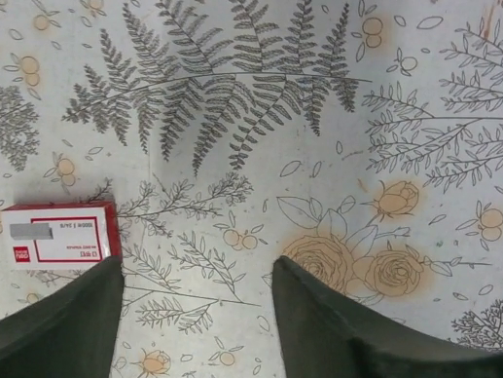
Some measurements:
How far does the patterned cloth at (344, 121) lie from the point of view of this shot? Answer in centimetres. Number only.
20.8
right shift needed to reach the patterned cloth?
yes
